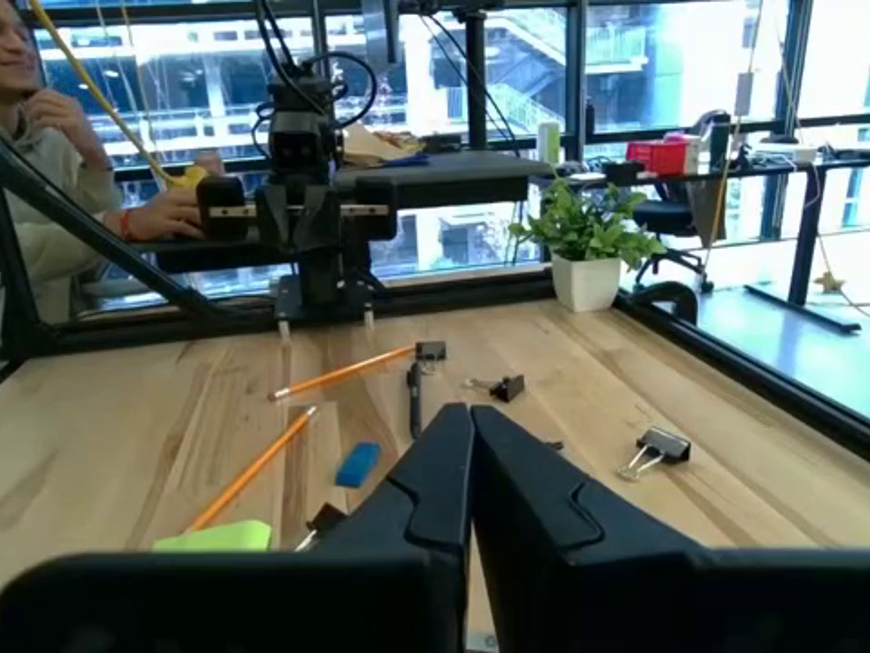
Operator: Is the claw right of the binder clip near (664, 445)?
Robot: no
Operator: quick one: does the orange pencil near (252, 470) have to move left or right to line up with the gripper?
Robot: right
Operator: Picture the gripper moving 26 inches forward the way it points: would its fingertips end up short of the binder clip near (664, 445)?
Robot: no
